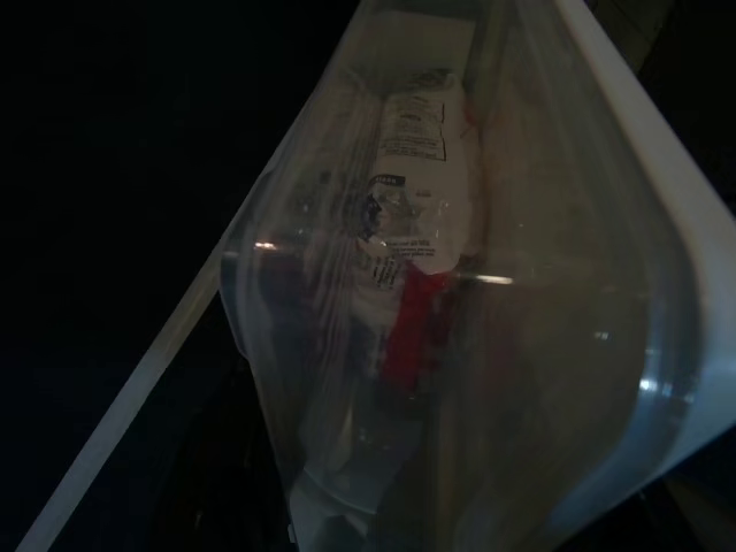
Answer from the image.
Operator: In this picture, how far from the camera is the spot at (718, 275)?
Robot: 0.095 meters
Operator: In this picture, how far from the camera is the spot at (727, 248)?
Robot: 0.101 meters
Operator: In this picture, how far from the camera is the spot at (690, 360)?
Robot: 0.091 meters
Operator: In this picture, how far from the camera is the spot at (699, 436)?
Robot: 0.097 meters
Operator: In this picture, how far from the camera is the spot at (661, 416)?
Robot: 0.095 meters
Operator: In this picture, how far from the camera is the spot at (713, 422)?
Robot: 0.096 meters
